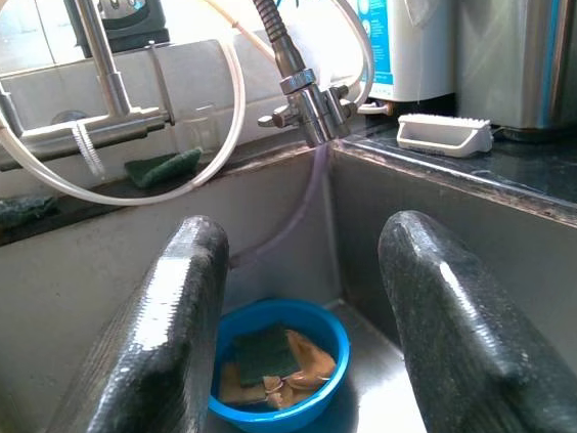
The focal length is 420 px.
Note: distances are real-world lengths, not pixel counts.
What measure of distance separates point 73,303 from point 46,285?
0.03 m

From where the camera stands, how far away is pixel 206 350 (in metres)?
0.07

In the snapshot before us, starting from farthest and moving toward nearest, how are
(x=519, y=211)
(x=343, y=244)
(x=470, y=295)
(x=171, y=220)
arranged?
(x=343, y=244) → (x=171, y=220) → (x=519, y=211) → (x=470, y=295)

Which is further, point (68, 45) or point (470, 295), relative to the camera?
point (68, 45)

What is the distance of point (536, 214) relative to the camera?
0.799 feet

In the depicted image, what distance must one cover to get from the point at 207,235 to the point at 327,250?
16.25 inches

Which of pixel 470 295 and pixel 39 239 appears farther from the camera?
pixel 39 239

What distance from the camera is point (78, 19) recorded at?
14.24 inches

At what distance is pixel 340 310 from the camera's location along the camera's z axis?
506mm

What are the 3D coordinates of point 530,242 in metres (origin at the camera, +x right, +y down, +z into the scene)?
(0.148, 0.016, 0.253)

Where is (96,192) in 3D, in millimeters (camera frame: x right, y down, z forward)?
(-187, -23, 390)

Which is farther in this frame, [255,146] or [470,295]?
[255,146]

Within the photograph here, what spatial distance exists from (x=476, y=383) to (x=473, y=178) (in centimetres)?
25.3

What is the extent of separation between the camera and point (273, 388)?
392 millimetres

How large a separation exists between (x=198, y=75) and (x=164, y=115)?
0.07 m

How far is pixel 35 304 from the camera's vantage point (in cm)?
37.6

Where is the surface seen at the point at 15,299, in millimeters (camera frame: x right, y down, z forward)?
(-253, 77, 368)

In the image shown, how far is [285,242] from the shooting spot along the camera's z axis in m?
0.47

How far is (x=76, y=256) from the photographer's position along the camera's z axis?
37.9cm

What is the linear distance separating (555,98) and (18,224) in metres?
0.46

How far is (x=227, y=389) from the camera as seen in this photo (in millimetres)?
406

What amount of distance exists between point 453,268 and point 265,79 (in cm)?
42.7

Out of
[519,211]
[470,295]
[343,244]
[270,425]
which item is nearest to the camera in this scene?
[470,295]
